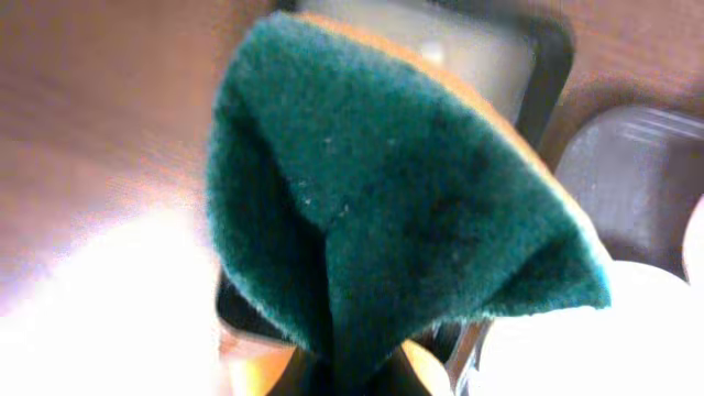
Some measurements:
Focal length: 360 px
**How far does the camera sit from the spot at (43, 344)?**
About 32.8 centimetres.

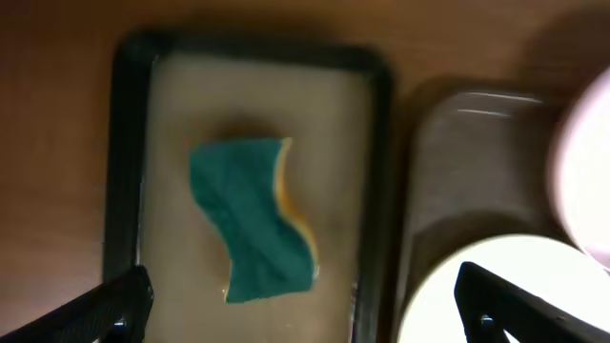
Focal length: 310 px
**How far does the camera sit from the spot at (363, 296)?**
About 25.2 centimetres.

